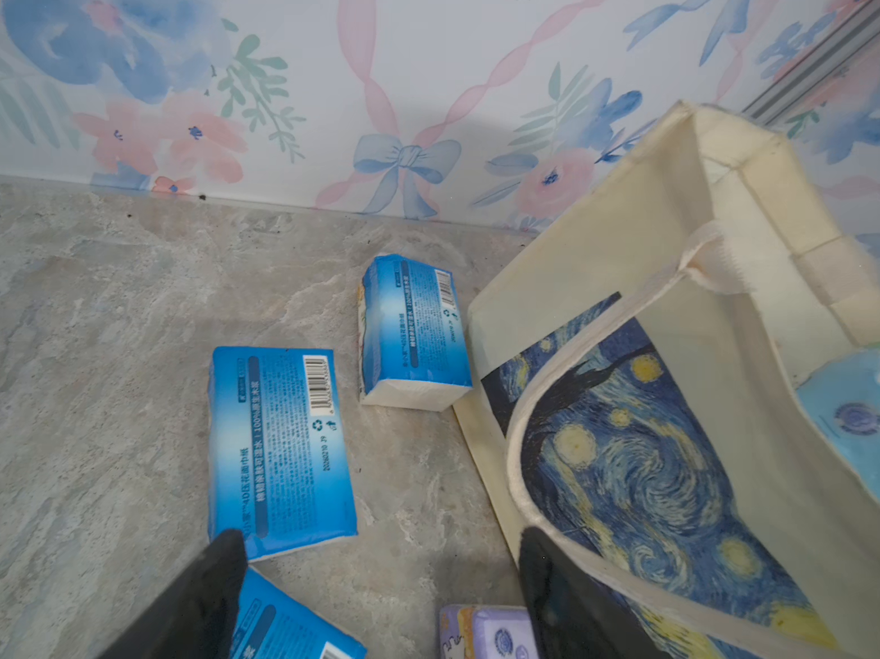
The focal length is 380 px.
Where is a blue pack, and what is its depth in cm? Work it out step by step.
Position in the image: (281, 494)
Endpoints: (209, 453), (345, 453)
Size in the image = 345 − 209 = 136 px
Actual size ≈ 8.7 cm
Depth = focal length × actual size / size in the image = 380 × 8.7 / 136 = 24.3 cm
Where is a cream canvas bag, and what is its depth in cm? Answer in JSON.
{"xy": [712, 510], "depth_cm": 22.9}
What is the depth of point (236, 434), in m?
0.243
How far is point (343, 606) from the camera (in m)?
0.282
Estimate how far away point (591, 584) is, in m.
0.073
